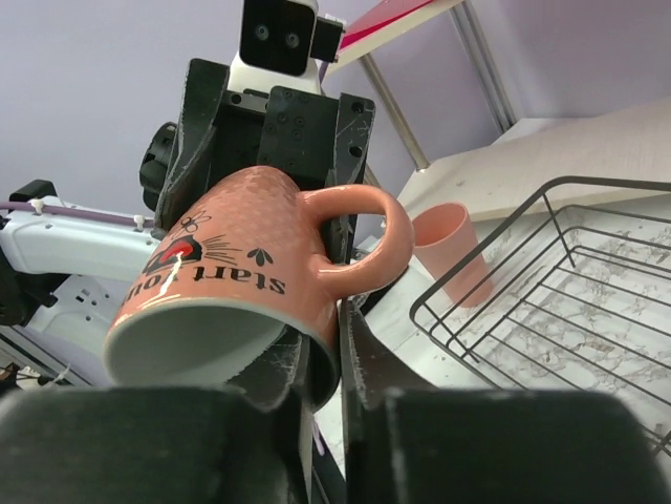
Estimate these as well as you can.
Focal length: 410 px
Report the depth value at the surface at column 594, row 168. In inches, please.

20.8 in

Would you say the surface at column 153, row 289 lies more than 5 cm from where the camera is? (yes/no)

yes

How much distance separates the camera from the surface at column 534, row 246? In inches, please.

22.7 in

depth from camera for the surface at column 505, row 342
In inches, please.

19.0 in

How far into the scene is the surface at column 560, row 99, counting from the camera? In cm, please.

77.3 cm

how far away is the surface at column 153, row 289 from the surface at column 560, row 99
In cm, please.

87.6 cm

